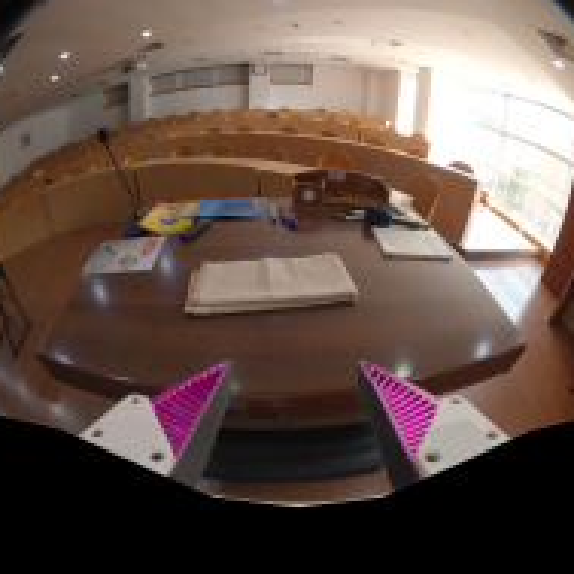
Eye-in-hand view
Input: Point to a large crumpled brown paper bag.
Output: not visible
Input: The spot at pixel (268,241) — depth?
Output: 2.7 ft
